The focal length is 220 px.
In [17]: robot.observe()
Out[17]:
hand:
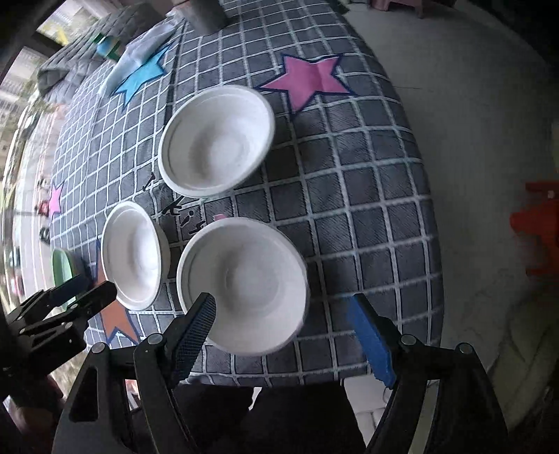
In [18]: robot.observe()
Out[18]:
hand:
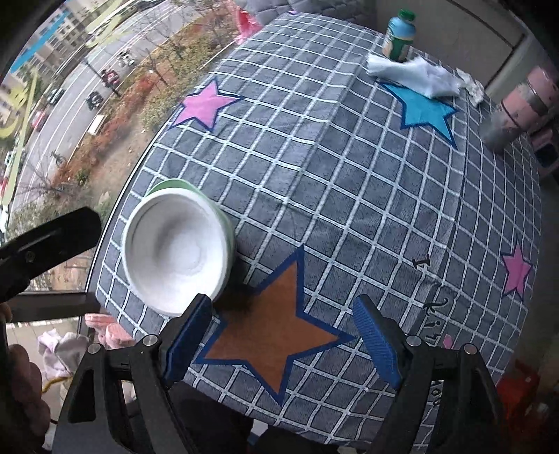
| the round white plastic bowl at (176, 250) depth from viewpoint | 15.5 centimetres. |
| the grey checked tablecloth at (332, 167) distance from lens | 16.6 centimetres. |
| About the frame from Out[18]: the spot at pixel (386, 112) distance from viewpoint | 16.9 centimetres. |
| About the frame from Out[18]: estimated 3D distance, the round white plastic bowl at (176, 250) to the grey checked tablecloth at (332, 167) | 14.2 centimetres. |
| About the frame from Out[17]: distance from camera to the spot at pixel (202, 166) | 20.7 centimetres. |
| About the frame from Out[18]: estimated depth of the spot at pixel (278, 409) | 14.5 centimetres. |
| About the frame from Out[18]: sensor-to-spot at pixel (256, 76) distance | 19.4 centimetres. |
